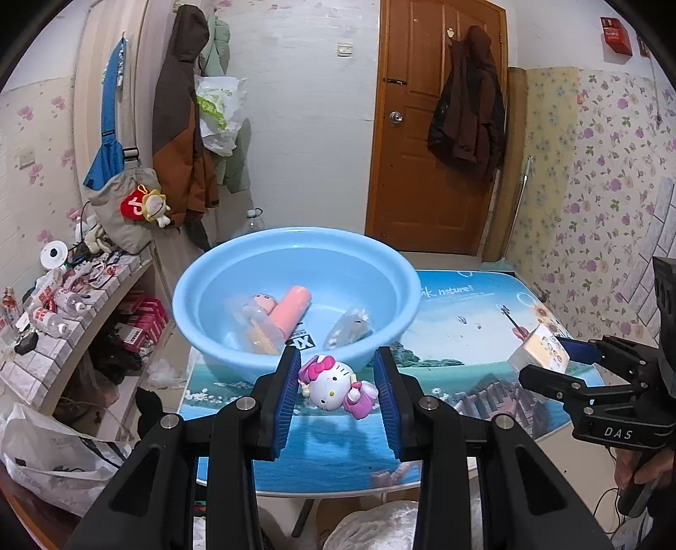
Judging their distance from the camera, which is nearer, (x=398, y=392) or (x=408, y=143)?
(x=398, y=392)

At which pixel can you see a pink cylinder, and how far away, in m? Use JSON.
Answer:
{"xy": [291, 314], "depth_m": 0.314}

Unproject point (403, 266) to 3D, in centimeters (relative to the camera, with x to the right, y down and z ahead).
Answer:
(7.4, -2.2, 28.4)

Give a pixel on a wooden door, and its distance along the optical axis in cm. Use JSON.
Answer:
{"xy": [410, 162], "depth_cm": 141.7}

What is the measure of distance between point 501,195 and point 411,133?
742mm

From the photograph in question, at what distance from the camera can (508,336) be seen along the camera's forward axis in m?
0.326

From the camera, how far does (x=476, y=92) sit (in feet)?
3.307

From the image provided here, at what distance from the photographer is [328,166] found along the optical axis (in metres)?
1.423

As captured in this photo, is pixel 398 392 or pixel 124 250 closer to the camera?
pixel 398 392

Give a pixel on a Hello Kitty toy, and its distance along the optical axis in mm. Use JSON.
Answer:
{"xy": [333, 387], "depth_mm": 104}

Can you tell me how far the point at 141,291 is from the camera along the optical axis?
0.906 metres

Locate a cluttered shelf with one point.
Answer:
[64, 304]

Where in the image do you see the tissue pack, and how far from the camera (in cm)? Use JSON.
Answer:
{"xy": [539, 349], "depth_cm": 14.7}

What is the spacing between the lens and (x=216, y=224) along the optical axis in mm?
1560

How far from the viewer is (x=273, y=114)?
3.975 ft

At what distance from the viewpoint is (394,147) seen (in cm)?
136.0

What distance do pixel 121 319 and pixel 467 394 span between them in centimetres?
120.3

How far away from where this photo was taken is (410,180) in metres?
1.484

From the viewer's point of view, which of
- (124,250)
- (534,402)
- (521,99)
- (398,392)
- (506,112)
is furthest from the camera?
(506,112)

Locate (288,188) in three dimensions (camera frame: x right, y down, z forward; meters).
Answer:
(-0.295, -0.596, 1.483)

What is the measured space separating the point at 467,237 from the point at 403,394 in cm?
193.2

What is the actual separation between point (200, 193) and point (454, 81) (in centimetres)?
142.4

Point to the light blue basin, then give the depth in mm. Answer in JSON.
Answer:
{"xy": [227, 270], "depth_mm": 314}
